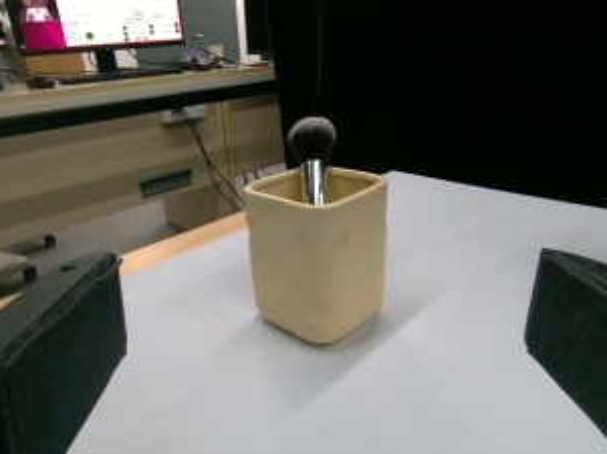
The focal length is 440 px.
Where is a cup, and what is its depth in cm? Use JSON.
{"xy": [313, 251], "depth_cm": 27.6}
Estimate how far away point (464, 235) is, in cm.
47.4
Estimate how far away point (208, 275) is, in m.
0.427
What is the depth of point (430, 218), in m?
0.519
